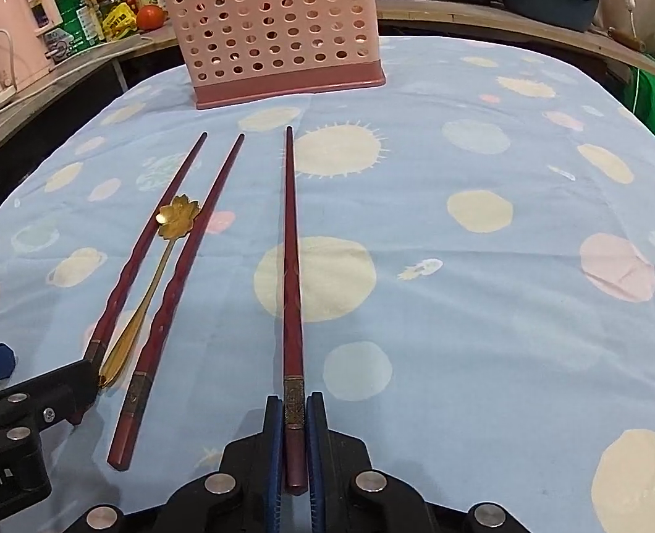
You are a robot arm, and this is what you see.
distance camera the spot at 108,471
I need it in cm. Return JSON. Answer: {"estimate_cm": 11.1}
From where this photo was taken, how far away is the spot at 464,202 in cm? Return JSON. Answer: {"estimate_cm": 19.1}
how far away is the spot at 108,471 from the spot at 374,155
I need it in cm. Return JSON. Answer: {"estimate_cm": 21.9}
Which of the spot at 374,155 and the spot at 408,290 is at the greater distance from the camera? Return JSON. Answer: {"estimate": "spot at 374,155"}
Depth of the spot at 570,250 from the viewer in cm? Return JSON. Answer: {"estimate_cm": 16.1}
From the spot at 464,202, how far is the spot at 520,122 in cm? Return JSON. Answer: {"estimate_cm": 12.7}
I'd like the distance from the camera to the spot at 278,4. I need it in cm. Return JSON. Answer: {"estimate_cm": 26.9}
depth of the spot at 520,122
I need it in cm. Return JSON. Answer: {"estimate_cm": 25.4}
